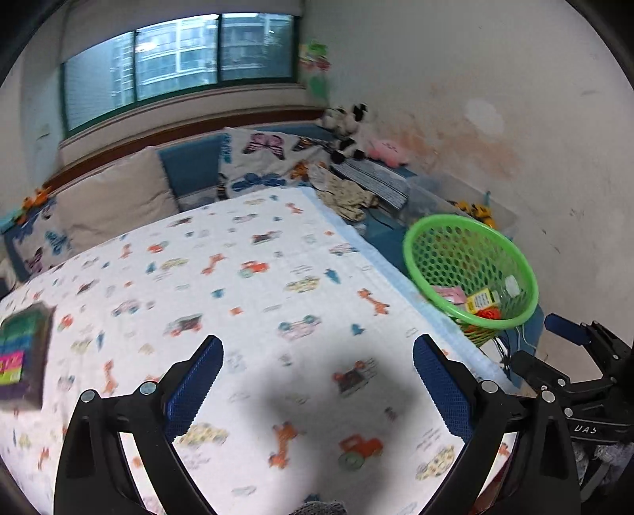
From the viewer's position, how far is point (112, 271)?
342 millimetres

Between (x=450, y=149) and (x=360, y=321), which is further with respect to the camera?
(x=450, y=149)

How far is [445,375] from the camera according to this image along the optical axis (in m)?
0.077

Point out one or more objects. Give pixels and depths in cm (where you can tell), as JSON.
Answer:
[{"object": "green mesh basket", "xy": [448, 254]}, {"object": "dark colourful box", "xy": [20, 349]}, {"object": "cartoon-print tablecloth", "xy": [277, 277], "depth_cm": 35.3}]

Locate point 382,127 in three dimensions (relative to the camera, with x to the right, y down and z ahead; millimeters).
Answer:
(379, -811, 1185)

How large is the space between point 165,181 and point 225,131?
14.85 inches

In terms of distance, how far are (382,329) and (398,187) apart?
2.923 feet

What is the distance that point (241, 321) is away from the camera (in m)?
0.292

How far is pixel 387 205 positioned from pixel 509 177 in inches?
23.21

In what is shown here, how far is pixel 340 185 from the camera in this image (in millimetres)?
1119

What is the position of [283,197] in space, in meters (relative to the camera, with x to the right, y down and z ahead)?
(-0.077, -0.171, 0.555)

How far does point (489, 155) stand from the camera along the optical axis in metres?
0.736

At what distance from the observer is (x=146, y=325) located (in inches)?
10.65

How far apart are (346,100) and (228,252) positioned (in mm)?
1462

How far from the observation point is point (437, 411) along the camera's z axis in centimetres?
20.6

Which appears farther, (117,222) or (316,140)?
(316,140)

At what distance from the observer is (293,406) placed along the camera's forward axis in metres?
0.215

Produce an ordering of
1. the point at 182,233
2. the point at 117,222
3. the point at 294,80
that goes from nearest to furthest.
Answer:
the point at 182,233
the point at 117,222
the point at 294,80
